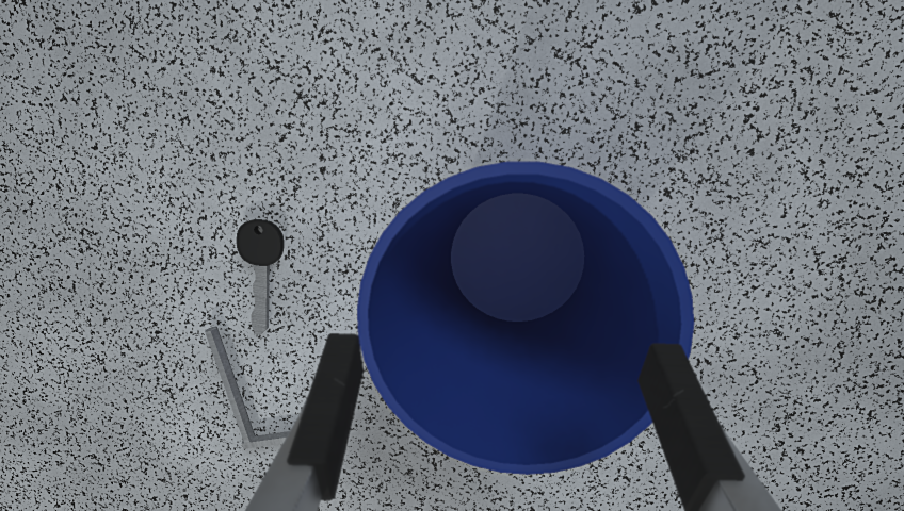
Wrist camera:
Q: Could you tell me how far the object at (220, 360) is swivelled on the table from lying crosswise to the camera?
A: 77°
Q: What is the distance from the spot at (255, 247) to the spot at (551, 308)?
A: 0.131 meters
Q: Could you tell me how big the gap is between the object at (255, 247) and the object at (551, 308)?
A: 0.070 meters
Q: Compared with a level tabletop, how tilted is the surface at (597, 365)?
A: 80°
